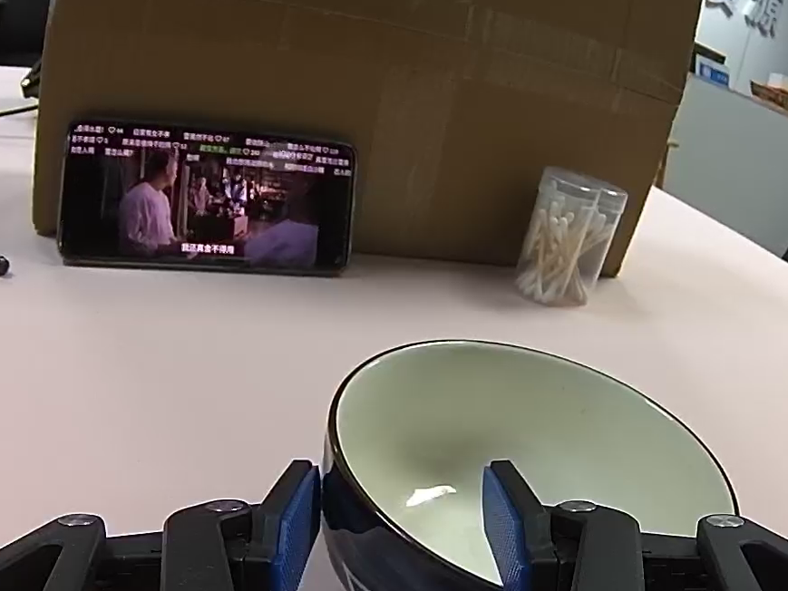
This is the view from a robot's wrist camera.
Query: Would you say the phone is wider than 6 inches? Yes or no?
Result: no
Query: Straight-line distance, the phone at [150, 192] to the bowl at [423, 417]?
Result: about 8.6 inches
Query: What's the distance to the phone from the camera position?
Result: about 13.2 inches
